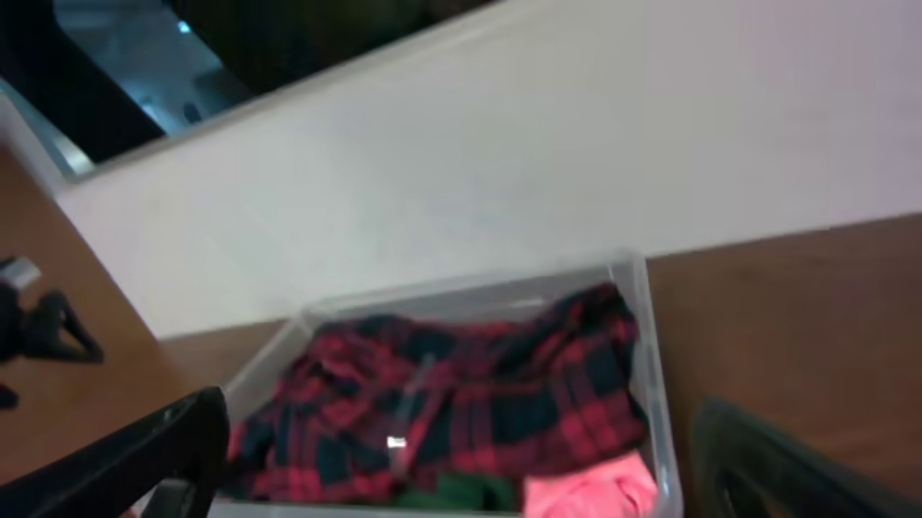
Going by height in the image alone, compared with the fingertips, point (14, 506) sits lower.
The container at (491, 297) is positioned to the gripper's right.
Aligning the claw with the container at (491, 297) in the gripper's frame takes 3.4 centimetres right and 17.0 centimetres down.
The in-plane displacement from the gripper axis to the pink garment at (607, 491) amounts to 9.0 centimetres right and 17.3 centimetres down.
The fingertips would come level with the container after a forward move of 35.6 centimetres.
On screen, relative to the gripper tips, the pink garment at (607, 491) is lower.
